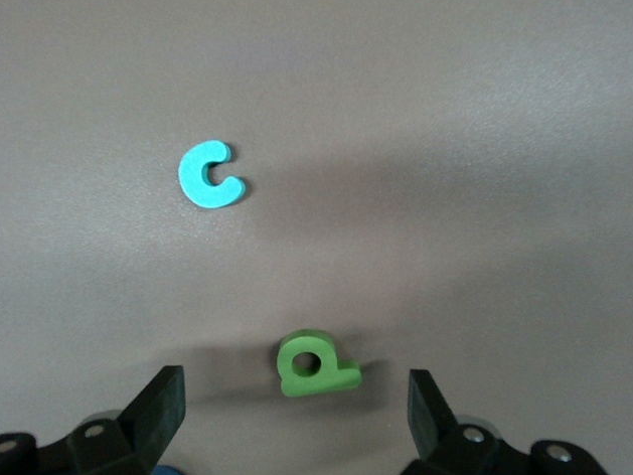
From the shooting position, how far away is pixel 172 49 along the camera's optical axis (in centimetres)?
15.0

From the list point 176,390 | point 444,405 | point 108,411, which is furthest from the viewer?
point 108,411

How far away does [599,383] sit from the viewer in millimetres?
164

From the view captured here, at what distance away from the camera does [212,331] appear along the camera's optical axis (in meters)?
0.162

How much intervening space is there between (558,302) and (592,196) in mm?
45

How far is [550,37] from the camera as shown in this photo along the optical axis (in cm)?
14.9

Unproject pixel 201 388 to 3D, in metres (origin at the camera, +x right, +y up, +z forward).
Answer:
(-0.049, -0.064, 0.165)

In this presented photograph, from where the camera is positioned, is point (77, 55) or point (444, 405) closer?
point (444, 405)

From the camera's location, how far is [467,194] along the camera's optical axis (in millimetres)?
156

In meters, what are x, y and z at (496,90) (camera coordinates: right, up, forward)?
(0.071, 0.058, 0.152)

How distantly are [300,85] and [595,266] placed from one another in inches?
5.55

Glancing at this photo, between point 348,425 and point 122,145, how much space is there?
148 mm

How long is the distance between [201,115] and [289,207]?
0.050m

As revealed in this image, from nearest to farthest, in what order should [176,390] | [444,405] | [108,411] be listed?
[444,405], [176,390], [108,411]

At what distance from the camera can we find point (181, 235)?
0.517 ft

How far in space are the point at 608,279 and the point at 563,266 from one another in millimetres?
20

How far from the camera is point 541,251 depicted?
6.22 inches

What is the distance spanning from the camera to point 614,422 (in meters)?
0.166

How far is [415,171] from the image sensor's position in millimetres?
155

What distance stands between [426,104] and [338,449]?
149 mm

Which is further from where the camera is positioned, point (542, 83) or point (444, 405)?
point (542, 83)

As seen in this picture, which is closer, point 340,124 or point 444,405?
point 444,405

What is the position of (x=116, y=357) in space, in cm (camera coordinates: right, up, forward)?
(-8.4, -5.1, 16.3)
